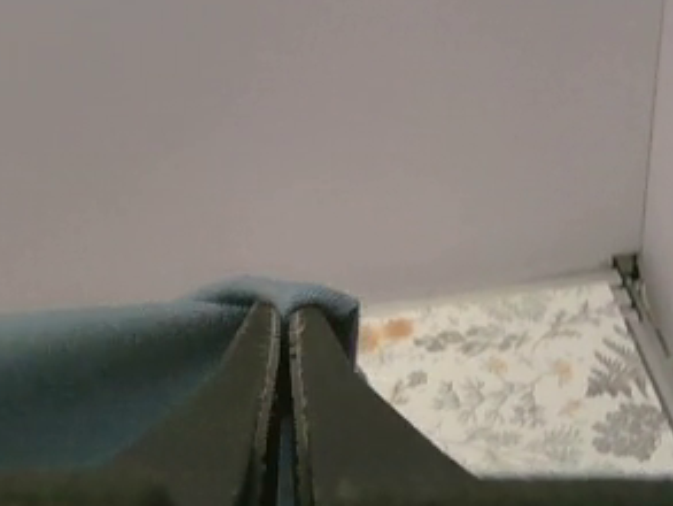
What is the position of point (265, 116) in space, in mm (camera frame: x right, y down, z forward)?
(-64, -123, 803)

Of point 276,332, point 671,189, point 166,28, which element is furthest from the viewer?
point 671,189

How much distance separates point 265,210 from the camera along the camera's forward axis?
0.87 metres

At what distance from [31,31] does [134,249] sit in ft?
0.80

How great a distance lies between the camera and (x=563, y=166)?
33.83 inches

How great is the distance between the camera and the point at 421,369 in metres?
0.86

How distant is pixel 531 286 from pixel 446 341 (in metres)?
0.12

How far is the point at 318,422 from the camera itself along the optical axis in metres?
0.09

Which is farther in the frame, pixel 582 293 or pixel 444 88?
pixel 582 293

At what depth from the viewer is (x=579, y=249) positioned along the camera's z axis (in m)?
0.93

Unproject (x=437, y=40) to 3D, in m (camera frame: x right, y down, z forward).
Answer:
(0.086, -0.182, 0.766)

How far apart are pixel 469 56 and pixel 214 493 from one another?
0.74 meters

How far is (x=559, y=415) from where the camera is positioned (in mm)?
796

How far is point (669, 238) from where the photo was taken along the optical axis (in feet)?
2.74

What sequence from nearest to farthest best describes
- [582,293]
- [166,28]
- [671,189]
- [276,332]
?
[276,332] < [166,28] < [671,189] < [582,293]

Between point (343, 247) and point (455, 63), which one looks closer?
point (455, 63)

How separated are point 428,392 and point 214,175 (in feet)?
0.92

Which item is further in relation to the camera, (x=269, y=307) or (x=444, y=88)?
(x=444, y=88)

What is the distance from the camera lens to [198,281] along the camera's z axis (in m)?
0.92

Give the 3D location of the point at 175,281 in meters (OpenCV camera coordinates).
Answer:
(-0.164, 0.029, 0.918)

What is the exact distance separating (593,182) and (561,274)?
0.12 m

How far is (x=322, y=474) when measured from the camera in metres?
0.08

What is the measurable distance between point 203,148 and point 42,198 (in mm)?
166
